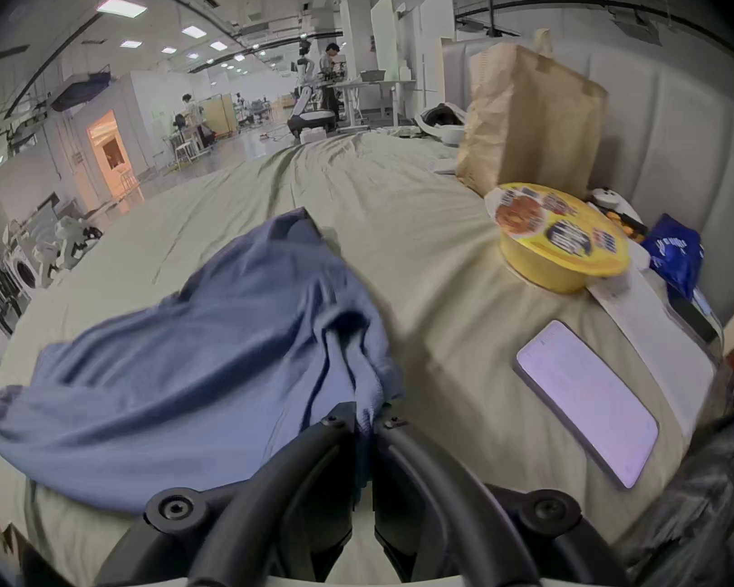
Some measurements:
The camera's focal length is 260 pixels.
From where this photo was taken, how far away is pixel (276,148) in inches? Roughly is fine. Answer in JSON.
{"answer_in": 128}

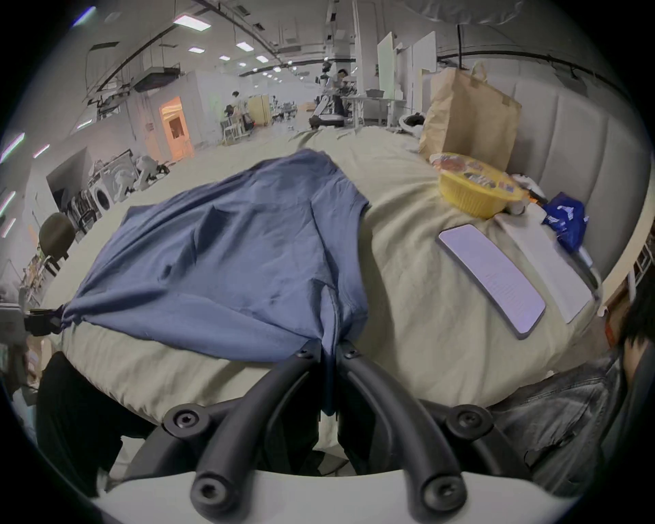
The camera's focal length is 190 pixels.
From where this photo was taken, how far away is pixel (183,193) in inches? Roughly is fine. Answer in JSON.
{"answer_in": 15}

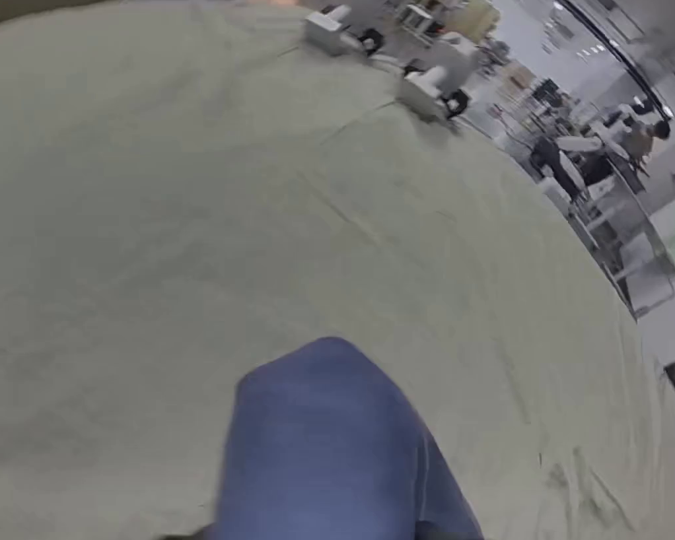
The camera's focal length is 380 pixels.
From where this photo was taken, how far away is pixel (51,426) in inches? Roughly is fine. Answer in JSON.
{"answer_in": 5}

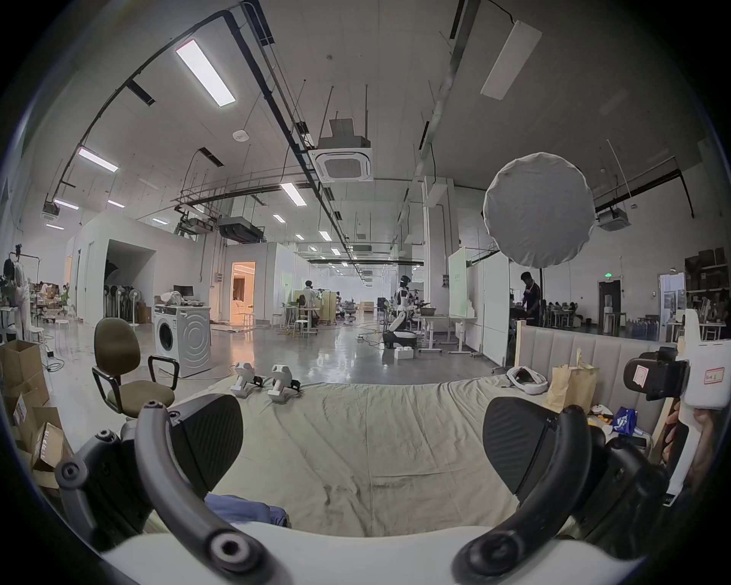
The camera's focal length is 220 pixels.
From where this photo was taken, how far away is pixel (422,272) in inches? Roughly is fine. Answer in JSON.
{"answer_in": 308}

